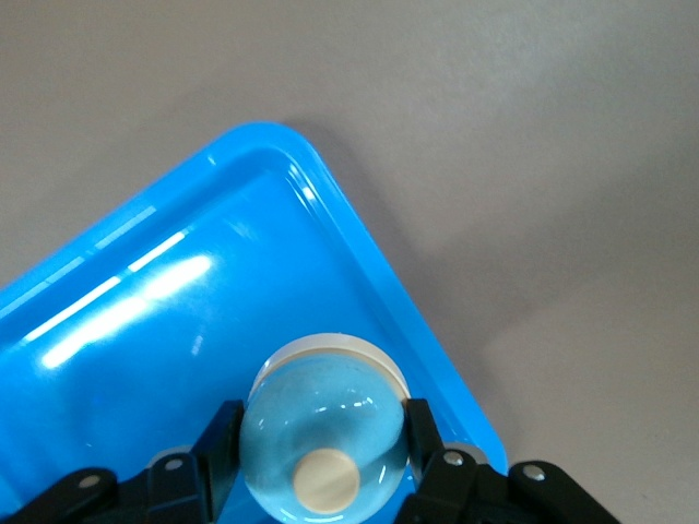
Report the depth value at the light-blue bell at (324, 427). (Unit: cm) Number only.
12.5
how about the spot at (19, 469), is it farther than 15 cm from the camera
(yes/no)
yes
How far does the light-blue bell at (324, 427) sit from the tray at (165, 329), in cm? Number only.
18.2
